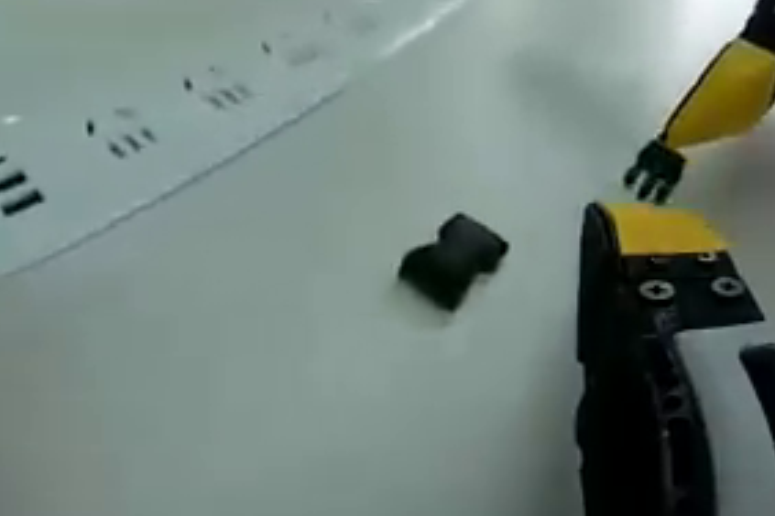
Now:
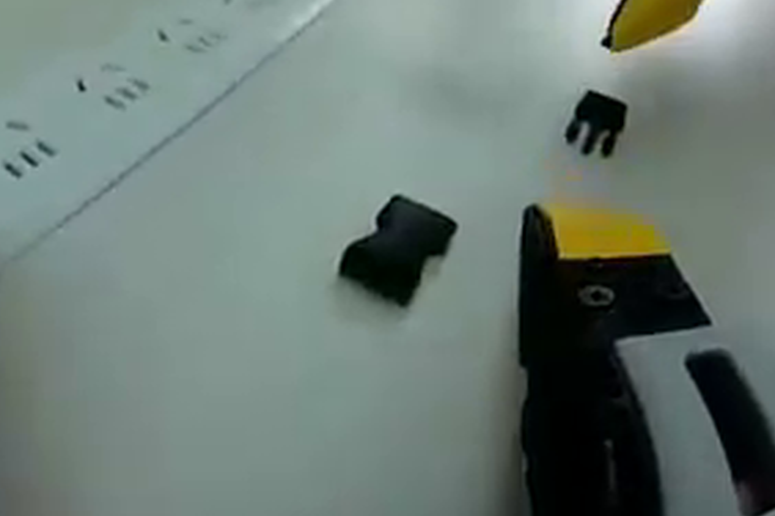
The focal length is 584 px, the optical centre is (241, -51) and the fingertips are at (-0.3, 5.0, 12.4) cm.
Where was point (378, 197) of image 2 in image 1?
[443, 214]
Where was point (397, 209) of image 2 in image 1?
[458, 225]
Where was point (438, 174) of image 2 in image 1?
[502, 199]
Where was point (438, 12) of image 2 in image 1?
[528, 49]
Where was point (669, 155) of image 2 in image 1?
[721, 214]
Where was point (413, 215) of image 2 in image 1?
[472, 232]
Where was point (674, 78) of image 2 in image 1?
[740, 152]
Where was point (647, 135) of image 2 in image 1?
[703, 198]
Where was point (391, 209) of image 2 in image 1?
[453, 224]
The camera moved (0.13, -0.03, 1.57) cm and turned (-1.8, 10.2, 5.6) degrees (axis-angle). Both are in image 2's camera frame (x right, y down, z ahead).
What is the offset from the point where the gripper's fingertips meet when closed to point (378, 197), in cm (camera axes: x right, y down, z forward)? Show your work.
Same point in image 1: (443, 214)
Lens distortion: too large to triangulate
Estimated depth ≈ 15.3 cm
Right of the camera ≈ 3.9 cm
Down from the camera ≈ 7.1 cm
From the fingertips = (right, down, depth) − fingertips = (3.9, 7.1, 15.3) − (-0.3, 5.0, 12.4) = (4.2, 2.1, 2.9) cm
Between the fingers? no
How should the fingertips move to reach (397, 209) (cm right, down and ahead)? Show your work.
Same point in image 1: (458, 225)
Lens distortion: too large to triangulate
Estimated depth ≈ 13.8 cm
Right of the camera ≈ 4.1 cm
Down from the camera ≈ 6.8 cm
From the fingertips = (right, down, depth) − fingertips = (4.1, 6.8, 13.8) − (-0.3, 5.0, 12.4) = (4.4, 1.8, 1.4) cm
Between the fingers? maybe
